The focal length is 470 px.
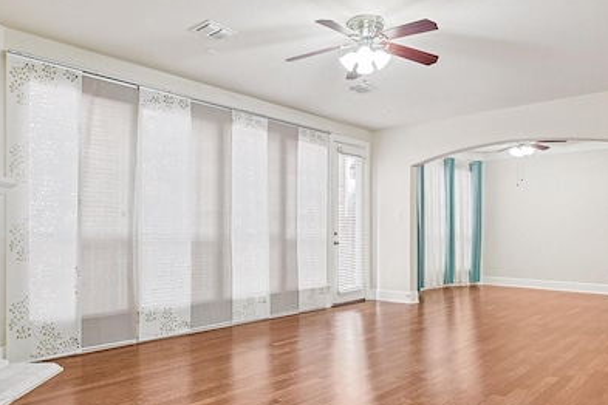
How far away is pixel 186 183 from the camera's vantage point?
201 inches

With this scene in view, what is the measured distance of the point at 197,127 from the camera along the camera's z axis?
209 inches

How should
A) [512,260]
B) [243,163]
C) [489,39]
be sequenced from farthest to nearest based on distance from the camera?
1. [512,260]
2. [243,163]
3. [489,39]

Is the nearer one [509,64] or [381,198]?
[509,64]

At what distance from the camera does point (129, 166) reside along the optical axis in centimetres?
461

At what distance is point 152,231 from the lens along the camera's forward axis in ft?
15.6

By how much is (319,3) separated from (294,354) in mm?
2921

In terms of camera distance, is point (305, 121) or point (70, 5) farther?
point (305, 121)

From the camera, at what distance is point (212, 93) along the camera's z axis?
18.1 ft

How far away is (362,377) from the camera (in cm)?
358

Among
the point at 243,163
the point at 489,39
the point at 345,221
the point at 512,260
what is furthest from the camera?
the point at 512,260

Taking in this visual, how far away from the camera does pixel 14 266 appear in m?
3.79

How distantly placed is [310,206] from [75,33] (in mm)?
3662

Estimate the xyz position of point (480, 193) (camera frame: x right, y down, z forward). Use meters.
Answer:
(3.77, -0.16, 10.44)

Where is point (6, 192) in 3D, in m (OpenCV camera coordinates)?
(-2.45, -0.08, 3.80)

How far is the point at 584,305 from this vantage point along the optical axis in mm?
7389

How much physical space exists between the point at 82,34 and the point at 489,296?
294 inches

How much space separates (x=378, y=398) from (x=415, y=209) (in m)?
4.88

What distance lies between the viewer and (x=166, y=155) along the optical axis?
494 centimetres

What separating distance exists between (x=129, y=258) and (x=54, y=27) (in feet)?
6.93

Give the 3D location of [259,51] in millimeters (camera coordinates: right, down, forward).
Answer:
(-425, -1385, 4492)

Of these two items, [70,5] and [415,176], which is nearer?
[70,5]

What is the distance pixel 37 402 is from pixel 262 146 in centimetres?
391
